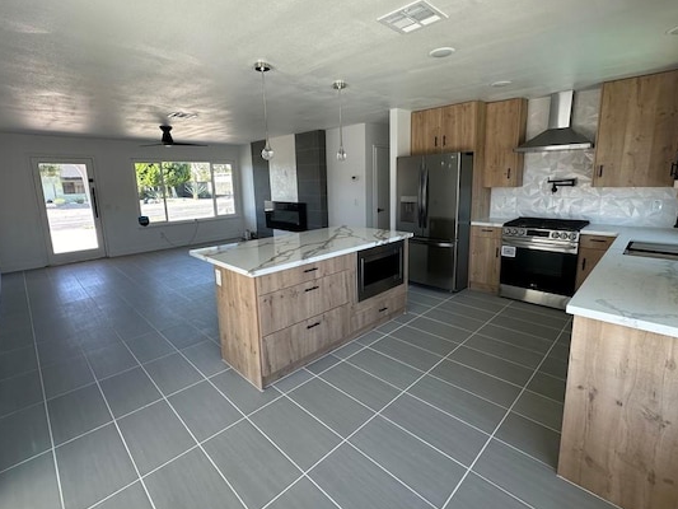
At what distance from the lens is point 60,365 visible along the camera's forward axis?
285cm

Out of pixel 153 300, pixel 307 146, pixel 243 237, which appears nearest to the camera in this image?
pixel 153 300

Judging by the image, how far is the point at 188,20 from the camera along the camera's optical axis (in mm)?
1841

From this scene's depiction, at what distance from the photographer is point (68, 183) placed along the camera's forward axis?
6.30 meters

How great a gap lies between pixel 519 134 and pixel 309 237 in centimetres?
286

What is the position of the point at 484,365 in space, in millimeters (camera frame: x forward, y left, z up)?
(2696, -1146, -869)

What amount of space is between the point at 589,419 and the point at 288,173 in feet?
20.9

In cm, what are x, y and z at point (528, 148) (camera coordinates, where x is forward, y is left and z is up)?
(364, -210, 119)

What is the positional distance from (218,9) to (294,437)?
7.97 ft

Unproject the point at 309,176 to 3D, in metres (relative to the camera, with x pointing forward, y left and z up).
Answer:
(6.49, 0.58, 1.56)

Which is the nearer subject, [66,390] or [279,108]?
[66,390]

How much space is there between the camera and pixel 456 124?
163 inches

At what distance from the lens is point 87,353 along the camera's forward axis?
3.05m

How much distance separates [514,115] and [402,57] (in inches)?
84.0

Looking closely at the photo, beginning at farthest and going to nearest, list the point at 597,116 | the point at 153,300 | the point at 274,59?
the point at 153,300
the point at 597,116
the point at 274,59

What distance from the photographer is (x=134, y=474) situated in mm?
1804

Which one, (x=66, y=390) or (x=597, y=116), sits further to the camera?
(x=597, y=116)

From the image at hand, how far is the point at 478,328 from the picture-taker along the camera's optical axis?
332cm

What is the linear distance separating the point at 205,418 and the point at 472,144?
391 centimetres

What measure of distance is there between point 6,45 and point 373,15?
7.70 ft

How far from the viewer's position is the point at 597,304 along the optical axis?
1.50 m

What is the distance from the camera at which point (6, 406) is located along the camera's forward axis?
2346mm

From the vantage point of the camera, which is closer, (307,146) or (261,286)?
(261,286)
